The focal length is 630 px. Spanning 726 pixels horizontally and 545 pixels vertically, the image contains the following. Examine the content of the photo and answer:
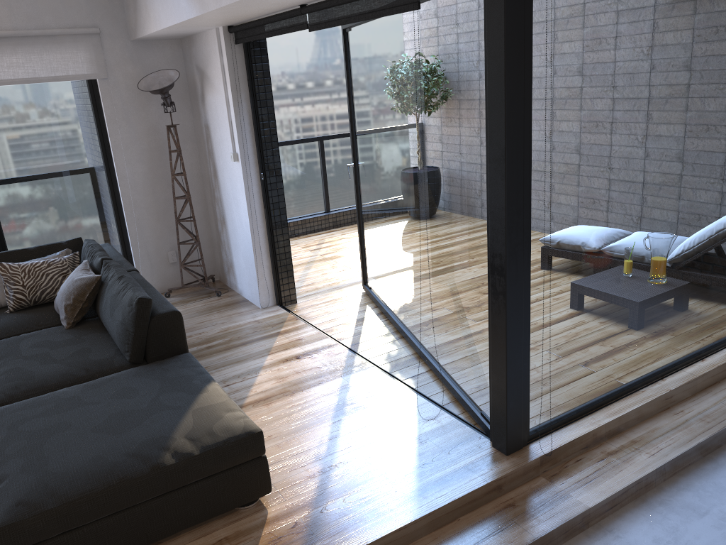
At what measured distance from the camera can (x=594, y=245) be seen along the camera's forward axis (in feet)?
9.44

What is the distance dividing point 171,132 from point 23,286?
5.38ft

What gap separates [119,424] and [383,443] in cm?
119

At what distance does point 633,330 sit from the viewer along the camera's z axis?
319 centimetres

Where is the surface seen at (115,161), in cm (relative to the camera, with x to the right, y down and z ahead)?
(-198, -96, 503)

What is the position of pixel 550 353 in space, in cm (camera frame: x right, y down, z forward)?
(79, 30, 265)

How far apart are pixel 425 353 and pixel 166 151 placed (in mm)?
2872

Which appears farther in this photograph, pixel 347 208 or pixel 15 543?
pixel 347 208

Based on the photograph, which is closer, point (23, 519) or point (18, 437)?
point (23, 519)

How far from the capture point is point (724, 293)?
358cm

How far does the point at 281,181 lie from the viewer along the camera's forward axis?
15.6ft

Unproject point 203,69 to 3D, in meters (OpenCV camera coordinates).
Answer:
(-1.21, -1.61, 4.77)

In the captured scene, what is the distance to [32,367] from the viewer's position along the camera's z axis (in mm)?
3242

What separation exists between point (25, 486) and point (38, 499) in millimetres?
98

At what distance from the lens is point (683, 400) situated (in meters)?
3.35

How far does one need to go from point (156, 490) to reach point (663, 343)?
2629 millimetres

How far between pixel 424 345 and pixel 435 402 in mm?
554

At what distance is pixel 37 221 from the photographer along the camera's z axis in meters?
4.91

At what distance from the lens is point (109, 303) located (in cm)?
357

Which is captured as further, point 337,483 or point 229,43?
point 229,43

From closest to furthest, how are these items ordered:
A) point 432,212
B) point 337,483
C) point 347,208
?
1. point 337,483
2. point 432,212
3. point 347,208

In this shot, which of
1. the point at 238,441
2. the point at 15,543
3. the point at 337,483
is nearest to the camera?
the point at 15,543

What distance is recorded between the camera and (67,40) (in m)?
4.65
